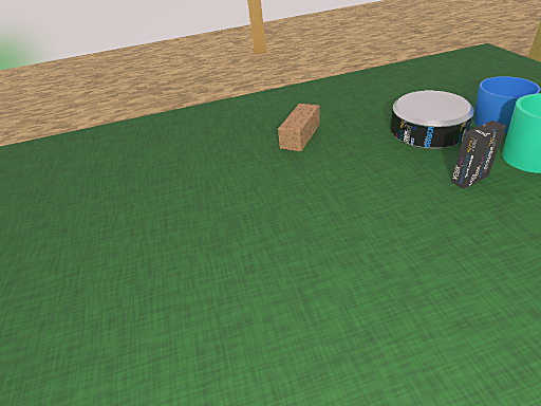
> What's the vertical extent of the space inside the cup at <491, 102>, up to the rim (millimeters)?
about 42 mm
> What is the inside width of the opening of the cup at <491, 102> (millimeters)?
about 54 mm
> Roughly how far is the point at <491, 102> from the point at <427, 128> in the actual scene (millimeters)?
about 82 mm
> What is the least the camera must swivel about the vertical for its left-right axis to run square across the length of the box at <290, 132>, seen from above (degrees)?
about 29°
